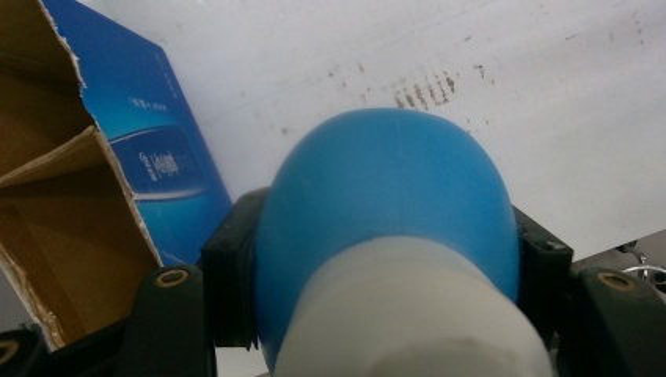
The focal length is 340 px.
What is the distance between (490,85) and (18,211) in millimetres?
423

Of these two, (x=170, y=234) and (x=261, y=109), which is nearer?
(x=170, y=234)

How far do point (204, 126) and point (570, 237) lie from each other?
1.400 ft

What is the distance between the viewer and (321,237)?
0.072 meters

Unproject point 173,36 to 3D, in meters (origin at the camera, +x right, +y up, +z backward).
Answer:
(-0.165, 0.157, -0.349)

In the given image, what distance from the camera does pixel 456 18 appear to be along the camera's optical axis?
0.345 meters

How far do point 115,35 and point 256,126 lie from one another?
0.143 metres

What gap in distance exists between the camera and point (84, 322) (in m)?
0.254

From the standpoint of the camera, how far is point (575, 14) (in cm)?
34.4

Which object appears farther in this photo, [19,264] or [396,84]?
[396,84]

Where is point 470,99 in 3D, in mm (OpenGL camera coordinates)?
(145, 94, -359)

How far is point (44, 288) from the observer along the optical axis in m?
0.235

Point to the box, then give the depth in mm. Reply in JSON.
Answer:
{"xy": [71, 181], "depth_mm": 290}

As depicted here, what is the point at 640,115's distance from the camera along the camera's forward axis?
1.187ft

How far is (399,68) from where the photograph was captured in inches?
13.91

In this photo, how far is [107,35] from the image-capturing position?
10.00 inches

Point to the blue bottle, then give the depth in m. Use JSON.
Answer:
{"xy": [388, 228], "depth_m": 0.070}

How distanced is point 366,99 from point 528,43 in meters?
0.176

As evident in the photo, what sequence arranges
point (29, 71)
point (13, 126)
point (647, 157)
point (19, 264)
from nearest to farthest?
point (19, 264)
point (13, 126)
point (29, 71)
point (647, 157)
